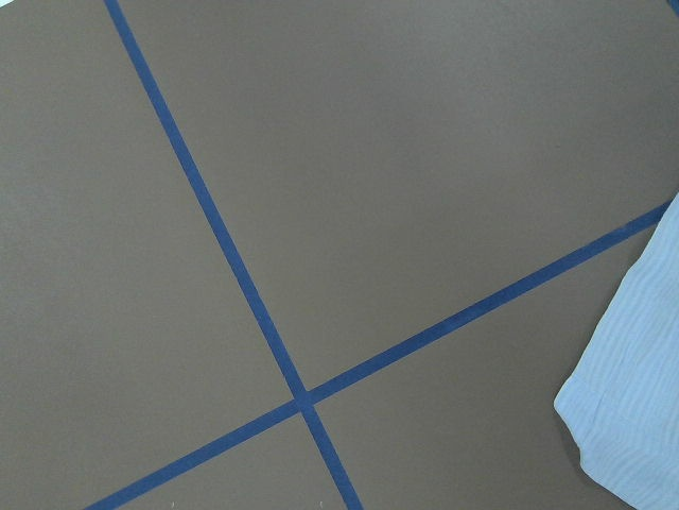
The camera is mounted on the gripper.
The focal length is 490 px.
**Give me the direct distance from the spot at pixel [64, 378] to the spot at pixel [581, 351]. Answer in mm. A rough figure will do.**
376 mm

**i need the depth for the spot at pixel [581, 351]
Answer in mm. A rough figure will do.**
353 mm

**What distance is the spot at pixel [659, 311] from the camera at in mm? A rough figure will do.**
352 mm

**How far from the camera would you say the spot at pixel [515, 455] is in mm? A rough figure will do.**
344 mm

